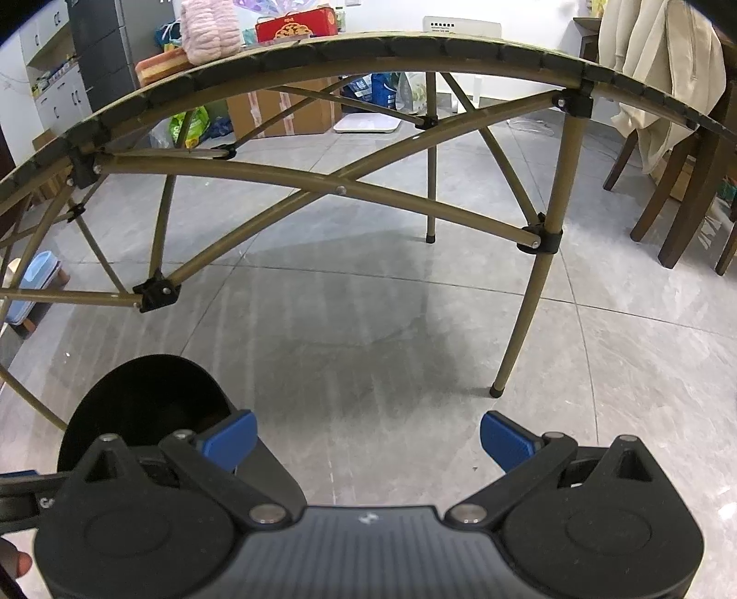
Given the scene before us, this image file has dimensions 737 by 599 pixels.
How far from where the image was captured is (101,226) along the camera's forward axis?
1.116 meters

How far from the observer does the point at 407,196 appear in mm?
256

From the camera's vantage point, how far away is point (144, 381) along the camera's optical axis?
308mm

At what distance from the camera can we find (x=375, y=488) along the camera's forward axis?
0.469 metres

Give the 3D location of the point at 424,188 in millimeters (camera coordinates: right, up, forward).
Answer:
(170, 456, 1010)

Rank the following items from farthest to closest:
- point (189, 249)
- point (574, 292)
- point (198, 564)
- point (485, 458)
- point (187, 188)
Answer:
1. point (187, 188)
2. point (189, 249)
3. point (574, 292)
4. point (485, 458)
5. point (198, 564)

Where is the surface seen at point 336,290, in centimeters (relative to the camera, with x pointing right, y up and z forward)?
(-7.3, 9.1, 73.0)

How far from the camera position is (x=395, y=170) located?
1.101 metres

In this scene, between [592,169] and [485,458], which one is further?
[592,169]

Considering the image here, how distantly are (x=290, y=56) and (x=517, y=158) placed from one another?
1.358 metres

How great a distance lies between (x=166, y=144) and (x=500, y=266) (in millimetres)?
1914

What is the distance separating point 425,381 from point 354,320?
19.1cm

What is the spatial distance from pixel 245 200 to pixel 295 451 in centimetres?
87.9

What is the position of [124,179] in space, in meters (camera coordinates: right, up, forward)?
(-1.468, 0.914, 1.496)

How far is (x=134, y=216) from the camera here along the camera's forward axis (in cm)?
110.9

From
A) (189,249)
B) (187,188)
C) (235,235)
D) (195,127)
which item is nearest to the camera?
(235,235)

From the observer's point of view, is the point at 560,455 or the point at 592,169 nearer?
the point at 560,455

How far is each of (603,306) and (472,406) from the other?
427mm

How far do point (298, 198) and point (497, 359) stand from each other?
0.472 m

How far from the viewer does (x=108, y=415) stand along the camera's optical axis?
0.289m

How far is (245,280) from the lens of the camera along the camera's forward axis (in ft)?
2.534

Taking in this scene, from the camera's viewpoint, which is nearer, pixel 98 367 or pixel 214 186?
pixel 98 367

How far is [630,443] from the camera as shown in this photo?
72mm
